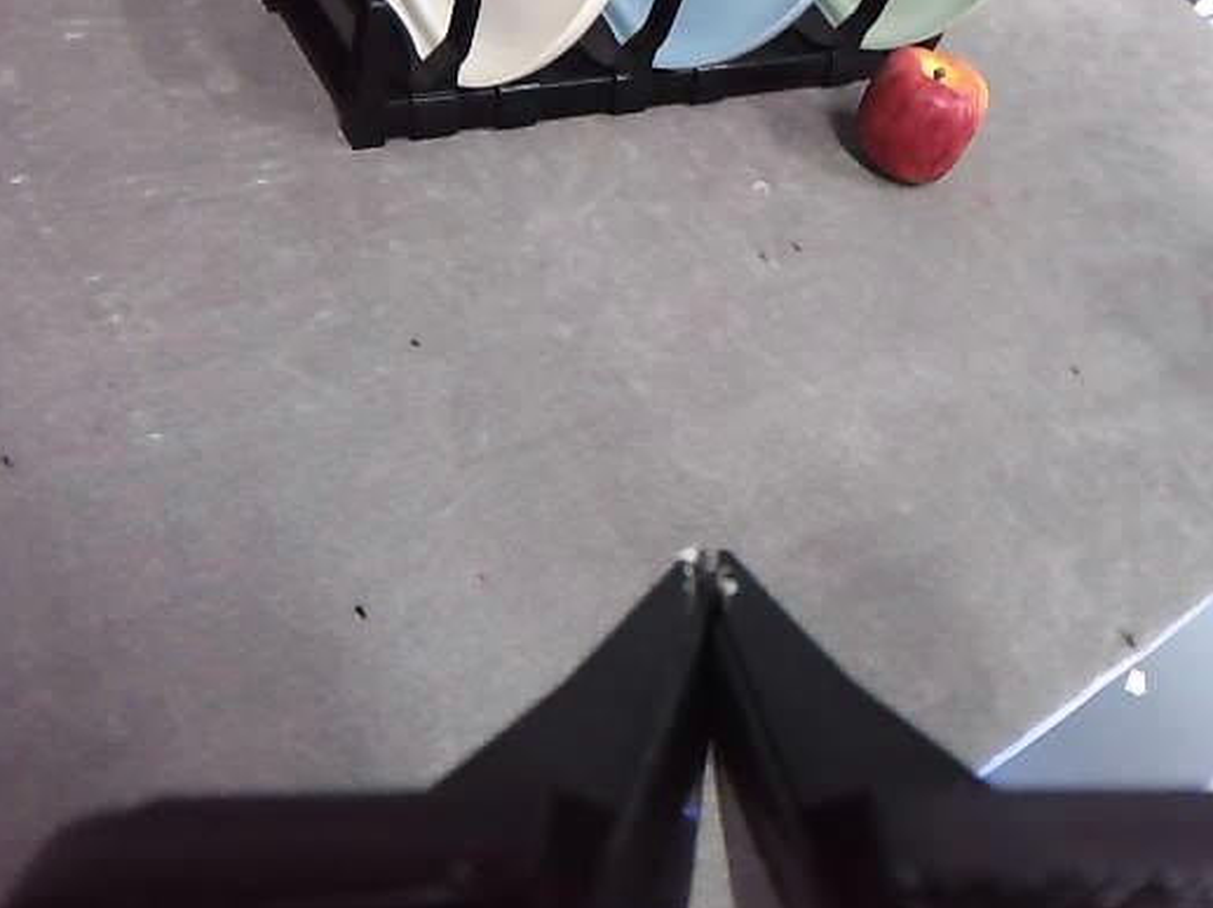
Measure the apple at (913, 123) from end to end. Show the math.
Real span ≈ 7.4 cm
Edge pixels: (888, 175), (948, 55)
Span in the image = √((948 − 888)² + (175 − 55)²) = 134 px
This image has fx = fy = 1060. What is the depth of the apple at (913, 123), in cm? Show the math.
Distance = focal length × real span / span in the image = 1060 × 7.4 / 134 = 58.5 cm
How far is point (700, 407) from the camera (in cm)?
46.9
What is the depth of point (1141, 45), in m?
0.892
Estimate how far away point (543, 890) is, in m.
0.053
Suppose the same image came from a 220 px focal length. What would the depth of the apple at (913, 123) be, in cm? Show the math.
Distance = focal length × real span / span in the image = 220 × 7.4 / 134 = 12.1 cm
